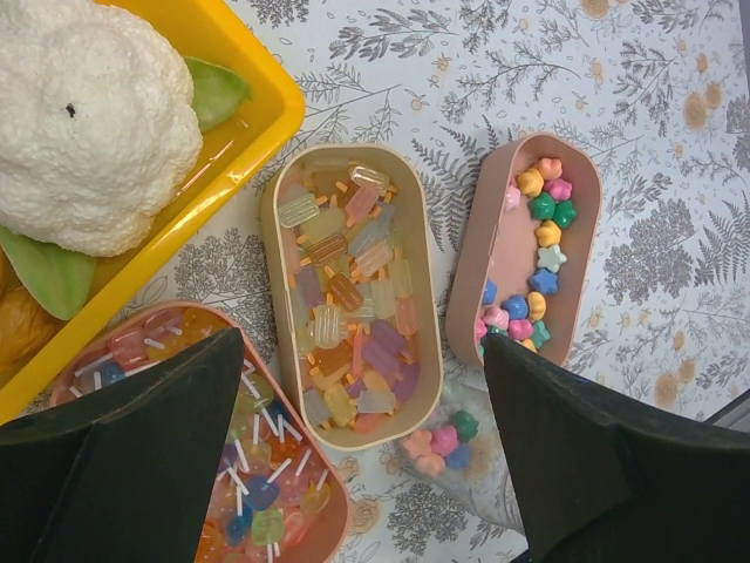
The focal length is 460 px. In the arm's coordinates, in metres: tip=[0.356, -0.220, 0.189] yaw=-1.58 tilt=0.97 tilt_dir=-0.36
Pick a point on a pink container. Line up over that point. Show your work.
Pink container: at (324, 536)
Spot straight below the gripper: (246, 315)
Error right in the picture ~ 0.045 m
Error up in the picture ~ -0.143 m
Picture right, in the arm's axes = (cos(yaw), sin(yaw)) = (cos(-1.58), sin(-1.58)) = (-0.009, -1.000)
Picture up, in the arm's axes = (-sin(yaw), cos(yaw)) = (1.000, -0.009)
Move = error right * picture right + error up * picture up = 0.045 * (-0.009, -1.000) + (-0.143) * (1.000, -0.009) = (-0.143, -0.044) m
Goal = tip + move = (0.356, -0.220) + (-0.143, -0.044) = (0.213, -0.264) m
Distance to move = sqrt((-0.143)**2 + (-0.044)**2) = 0.150 m
Lined up before the move (within 0.02 m)? 0.150 >= 0.02, so no
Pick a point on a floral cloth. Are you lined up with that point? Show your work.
Floral cloth: at (441, 81)
Spot straight below the gripper: (246, 315)
Error right in the picture ~ 0.144 m
Error up in the picture ~ 0.178 m
Picture right, in the arm's axes = (cos(yaw), sin(yaw)) = (cos(-1.58), sin(-1.58)) = (-0.009, -1.000)
Picture up, in the arm's axes = (-sin(yaw), cos(yaw)) = (1.000, -0.009)
Move = error right * picture right + error up * picture up = 0.144 * (-0.009, -1.000) + 0.178 * (1.000, -0.009) = (0.177, -0.146) m
Goal = tip + move = (0.356, -0.220) + (0.177, -0.146) = (0.533, -0.366) m
Distance to move = sqrt(0.177**2 + (-0.146)**2) = 0.229 m
Lined up (within 0.02 m)? 0.229 >= 0.02, so no
